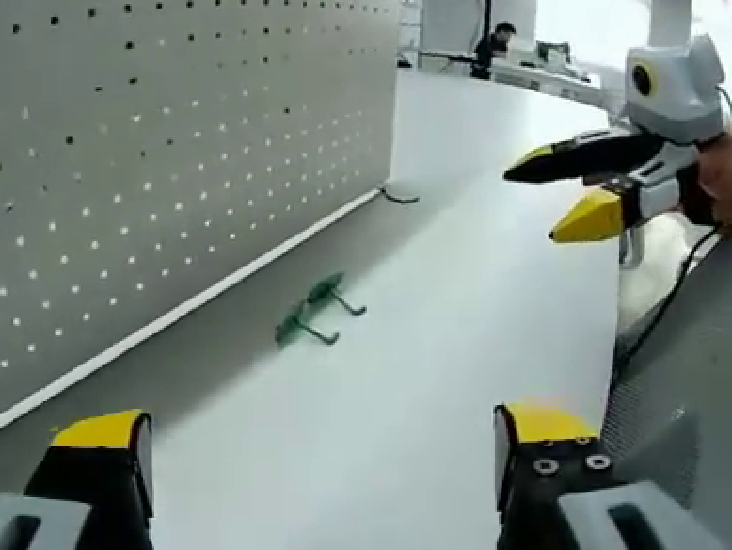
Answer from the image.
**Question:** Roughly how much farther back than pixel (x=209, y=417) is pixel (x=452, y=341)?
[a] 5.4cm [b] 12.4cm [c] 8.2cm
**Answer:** c

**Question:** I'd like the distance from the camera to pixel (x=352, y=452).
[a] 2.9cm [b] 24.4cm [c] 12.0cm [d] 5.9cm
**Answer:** b

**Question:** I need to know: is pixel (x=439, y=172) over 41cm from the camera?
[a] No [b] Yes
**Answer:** b

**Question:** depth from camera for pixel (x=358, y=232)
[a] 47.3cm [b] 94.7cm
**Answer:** a

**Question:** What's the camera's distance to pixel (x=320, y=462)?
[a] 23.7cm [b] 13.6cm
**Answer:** a

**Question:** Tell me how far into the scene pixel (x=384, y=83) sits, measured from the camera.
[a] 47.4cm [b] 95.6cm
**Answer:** a

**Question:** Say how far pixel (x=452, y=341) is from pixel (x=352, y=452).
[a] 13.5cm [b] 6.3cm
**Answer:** a

